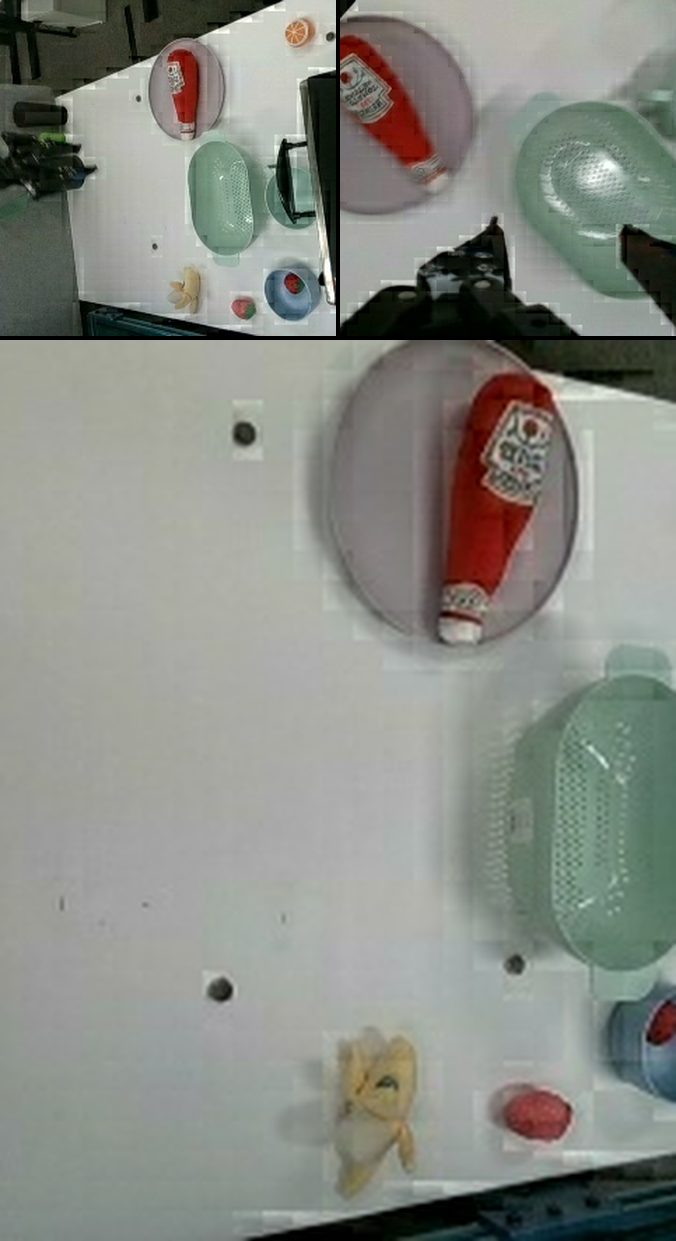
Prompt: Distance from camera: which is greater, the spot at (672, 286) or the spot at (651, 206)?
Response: spot at (651, 206)

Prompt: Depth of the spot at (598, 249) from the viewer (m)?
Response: 0.546

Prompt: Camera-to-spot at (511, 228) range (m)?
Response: 0.559

